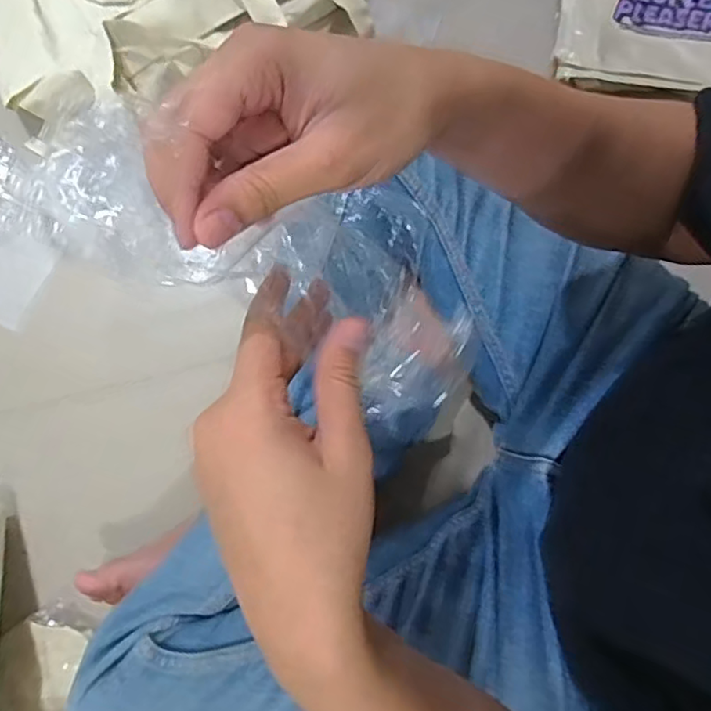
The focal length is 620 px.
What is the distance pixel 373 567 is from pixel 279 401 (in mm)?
293

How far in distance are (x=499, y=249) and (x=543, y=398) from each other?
12.4 cm

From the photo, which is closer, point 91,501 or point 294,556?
point 294,556

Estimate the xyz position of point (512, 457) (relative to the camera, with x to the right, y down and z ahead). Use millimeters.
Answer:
(125, 79, 512)

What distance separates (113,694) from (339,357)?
307mm

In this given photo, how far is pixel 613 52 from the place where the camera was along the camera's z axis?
2.211ft

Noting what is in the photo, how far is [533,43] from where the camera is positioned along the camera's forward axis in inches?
26.76

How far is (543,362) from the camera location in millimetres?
508

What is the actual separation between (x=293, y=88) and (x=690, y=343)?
0.825 ft

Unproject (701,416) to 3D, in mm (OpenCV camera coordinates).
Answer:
(172, 29, 320)

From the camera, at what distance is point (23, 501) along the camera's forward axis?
0.629 metres

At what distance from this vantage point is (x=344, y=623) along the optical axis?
237 mm

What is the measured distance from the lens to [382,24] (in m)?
0.698

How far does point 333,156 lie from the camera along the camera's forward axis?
0.218 meters

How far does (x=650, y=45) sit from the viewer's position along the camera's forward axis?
2.233 feet

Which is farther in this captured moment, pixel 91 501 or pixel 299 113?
pixel 91 501

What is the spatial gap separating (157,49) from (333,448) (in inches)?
23.57

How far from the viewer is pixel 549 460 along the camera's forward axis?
0.468 m

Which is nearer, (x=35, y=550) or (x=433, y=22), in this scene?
(x=35, y=550)

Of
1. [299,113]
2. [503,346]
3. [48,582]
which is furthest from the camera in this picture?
[48,582]

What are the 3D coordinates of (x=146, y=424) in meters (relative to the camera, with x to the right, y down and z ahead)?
(-0.220, 0.069, 0.650)

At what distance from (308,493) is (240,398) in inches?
1.70

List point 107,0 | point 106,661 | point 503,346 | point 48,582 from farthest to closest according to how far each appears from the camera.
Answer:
point 107,0, point 48,582, point 503,346, point 106,661
